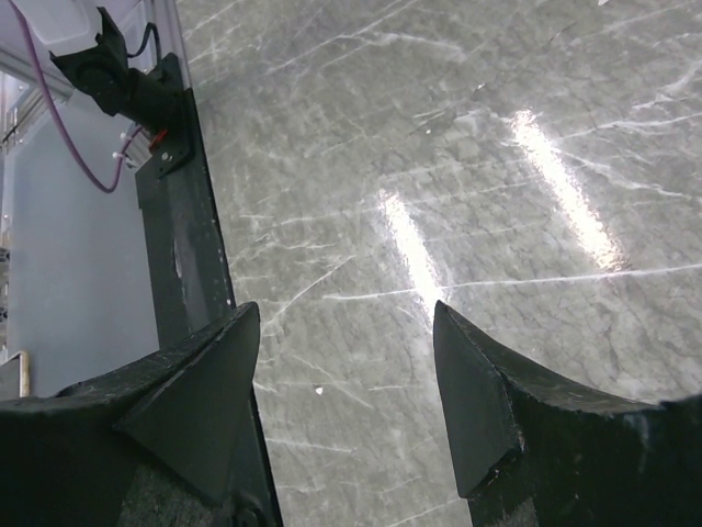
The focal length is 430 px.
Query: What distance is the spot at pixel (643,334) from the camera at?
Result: 26.4 centimeters
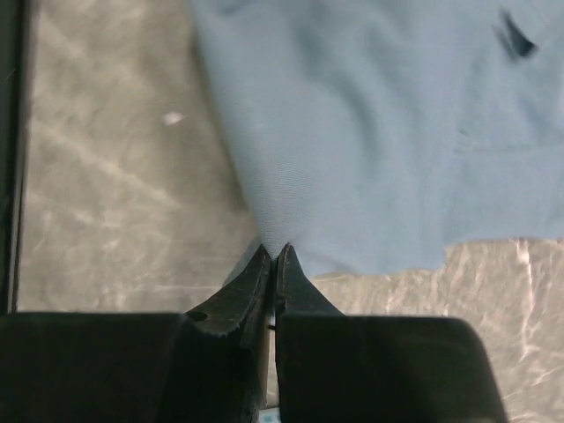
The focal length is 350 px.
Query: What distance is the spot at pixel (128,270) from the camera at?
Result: 23.0 centimeters
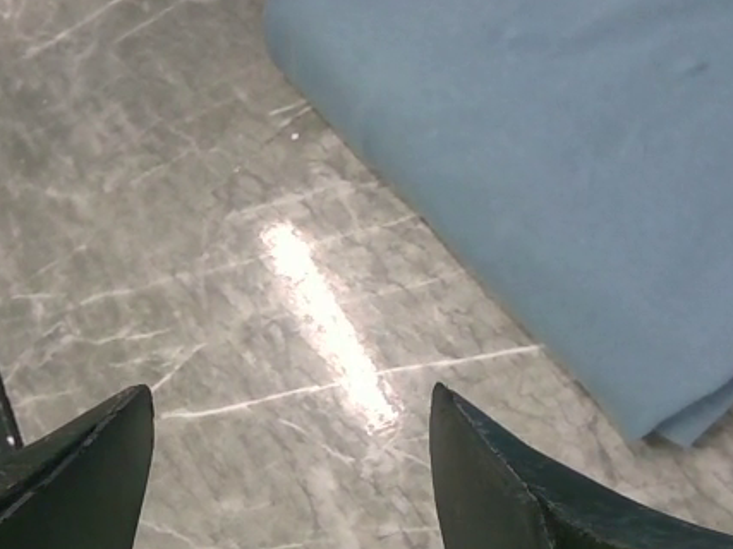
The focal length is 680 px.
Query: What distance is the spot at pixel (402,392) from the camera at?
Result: 32.4 centimeters
